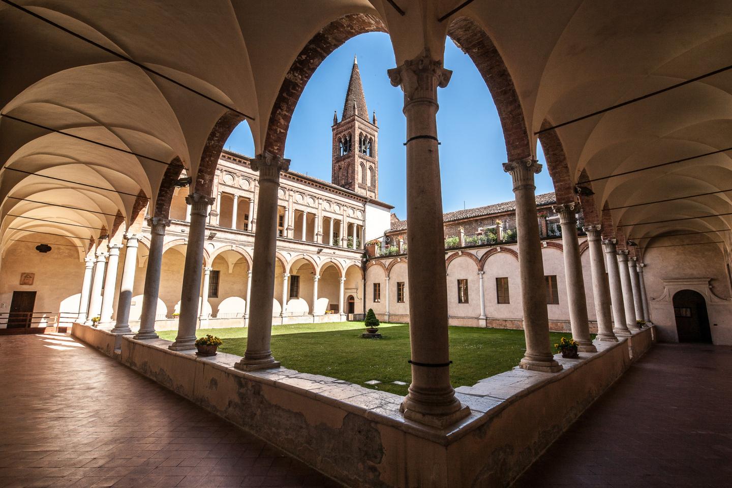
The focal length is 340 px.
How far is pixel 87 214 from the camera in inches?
635

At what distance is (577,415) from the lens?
539 cm

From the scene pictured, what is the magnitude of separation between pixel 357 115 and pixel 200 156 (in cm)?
3551

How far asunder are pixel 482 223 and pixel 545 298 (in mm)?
21968

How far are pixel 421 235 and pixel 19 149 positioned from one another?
9.66 meters

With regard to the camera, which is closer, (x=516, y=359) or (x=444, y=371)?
(x=444, y=371)

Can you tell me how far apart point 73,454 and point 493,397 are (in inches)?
190

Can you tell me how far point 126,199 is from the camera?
12328mm

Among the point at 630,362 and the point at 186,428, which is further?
the point at 630,362

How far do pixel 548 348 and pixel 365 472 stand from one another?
3.46m

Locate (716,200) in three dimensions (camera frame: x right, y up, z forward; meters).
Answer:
(13.73, 1.72, 13.25)

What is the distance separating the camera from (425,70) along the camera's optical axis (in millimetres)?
3559

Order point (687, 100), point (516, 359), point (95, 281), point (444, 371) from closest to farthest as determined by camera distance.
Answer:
point (444, 371)
point (687, 100)
point (516, 359)
point (95, 281)

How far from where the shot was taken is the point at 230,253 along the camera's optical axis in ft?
73.8

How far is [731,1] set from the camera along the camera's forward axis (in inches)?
179

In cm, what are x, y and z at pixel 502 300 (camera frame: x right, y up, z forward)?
(862, -355, 2136)

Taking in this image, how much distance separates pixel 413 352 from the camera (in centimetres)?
315

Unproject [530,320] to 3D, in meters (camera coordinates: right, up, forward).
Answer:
(2.56, -1.19, 5.26)

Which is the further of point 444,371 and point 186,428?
point 186,428

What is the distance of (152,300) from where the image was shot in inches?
358

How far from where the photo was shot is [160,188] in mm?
9953

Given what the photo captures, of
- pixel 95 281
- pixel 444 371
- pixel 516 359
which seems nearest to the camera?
pixel 444 371

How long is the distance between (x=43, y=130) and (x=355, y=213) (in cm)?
2327
